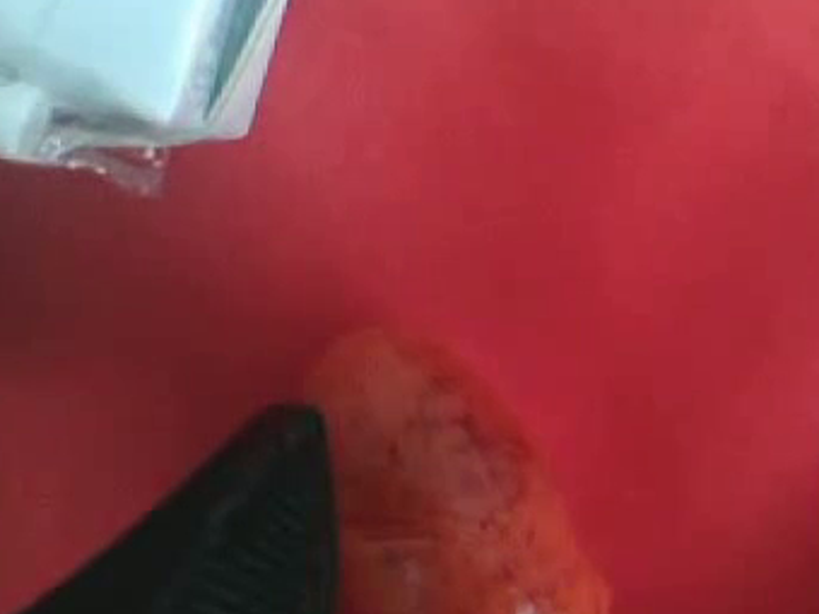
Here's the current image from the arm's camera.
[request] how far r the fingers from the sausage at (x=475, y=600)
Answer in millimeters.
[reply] 21 millimeters in a straight line.
